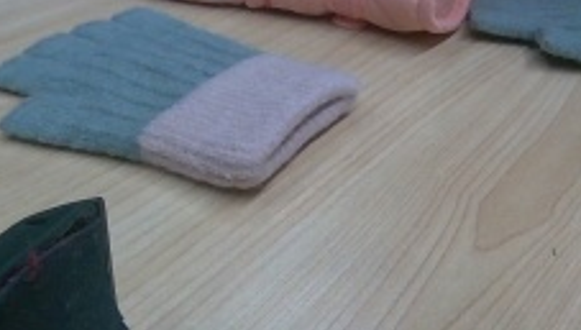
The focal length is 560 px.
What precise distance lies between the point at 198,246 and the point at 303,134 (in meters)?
0.065

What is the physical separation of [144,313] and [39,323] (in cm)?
8.8

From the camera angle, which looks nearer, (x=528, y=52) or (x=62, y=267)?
(x=62, y=267)

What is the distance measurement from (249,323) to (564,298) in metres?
0.094

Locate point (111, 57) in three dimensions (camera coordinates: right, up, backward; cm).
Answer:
(-8.3, 5.0, -26.9)

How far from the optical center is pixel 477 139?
0.226m

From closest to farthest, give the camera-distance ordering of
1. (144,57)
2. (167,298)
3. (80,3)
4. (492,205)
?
1. (167,298)
2. (492,205)
3. (144,57)
4. (80,3)

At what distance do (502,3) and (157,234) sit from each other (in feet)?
0.767

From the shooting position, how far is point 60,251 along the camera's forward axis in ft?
0.259

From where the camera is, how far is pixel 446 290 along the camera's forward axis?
0.162 meters

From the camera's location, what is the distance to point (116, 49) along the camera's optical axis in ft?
0.901

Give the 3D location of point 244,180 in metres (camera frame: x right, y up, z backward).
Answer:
(-0.016, -0.006, -0.199)

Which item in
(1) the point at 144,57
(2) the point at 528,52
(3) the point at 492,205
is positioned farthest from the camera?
(2) the point at 528,52

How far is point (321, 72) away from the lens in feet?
0.789

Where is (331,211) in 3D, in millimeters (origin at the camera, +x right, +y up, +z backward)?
(14, -16, -193)

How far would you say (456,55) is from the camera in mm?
289

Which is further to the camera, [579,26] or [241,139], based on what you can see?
[579,26]

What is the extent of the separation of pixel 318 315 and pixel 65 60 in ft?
0.602

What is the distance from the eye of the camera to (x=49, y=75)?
10.24 inches

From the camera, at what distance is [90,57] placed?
10.62 inches

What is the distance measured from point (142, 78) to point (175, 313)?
127 millimetres

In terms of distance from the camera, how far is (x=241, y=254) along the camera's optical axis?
17.6cm

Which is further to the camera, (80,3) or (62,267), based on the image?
(80,3)
